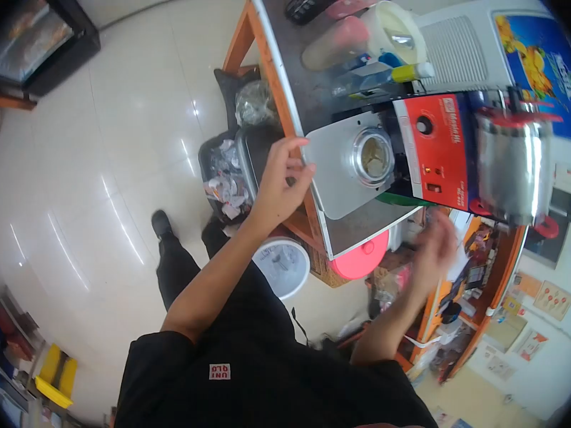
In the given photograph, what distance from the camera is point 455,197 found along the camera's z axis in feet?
0.969

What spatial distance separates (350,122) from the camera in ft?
1.229

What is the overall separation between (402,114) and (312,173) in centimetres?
20.2

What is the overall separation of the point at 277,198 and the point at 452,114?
0.304 m

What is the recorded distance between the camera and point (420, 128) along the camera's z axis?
0.289m

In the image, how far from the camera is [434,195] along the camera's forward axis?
340 millimetres

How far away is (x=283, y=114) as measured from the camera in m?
0.513

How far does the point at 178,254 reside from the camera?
104.8 centimetres

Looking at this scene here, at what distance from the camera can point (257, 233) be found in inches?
13.07

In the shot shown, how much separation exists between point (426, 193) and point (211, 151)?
2.544 feet

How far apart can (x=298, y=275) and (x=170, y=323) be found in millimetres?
983

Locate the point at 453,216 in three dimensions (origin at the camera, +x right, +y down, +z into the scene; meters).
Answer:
(0.855, 0.008, 0.882)

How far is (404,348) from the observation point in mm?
1669

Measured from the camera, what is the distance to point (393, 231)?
1587 mm

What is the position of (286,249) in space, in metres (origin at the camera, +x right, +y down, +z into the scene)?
(0.003, 0.185, 1.138)

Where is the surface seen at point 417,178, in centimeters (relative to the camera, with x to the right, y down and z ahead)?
(25.4, -7.0, 36.5)

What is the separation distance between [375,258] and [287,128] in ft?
2.504
